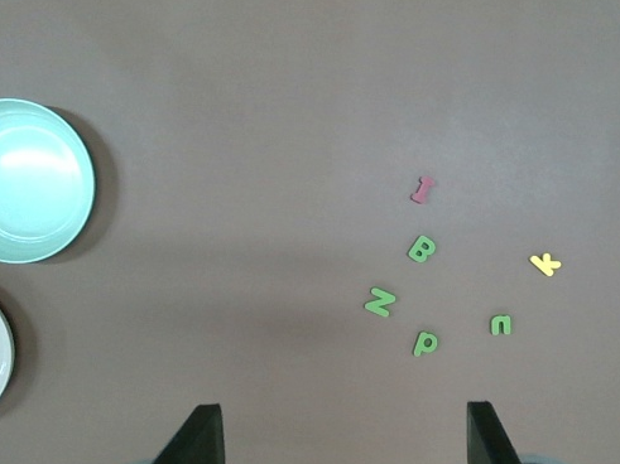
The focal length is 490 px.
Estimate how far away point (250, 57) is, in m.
0.593
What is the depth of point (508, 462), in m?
0.115
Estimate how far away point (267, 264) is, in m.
0.611
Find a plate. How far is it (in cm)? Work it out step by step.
Location: (30, 163)
Edges: (32, 104), (32, 261)
Apparent size = 261 − 104 = 157 px
Real size ≈ 19.1 cm
Distance from the camera = focal length × real size / apparent size = 490 × 19.1 / 157 = 59.6 cm
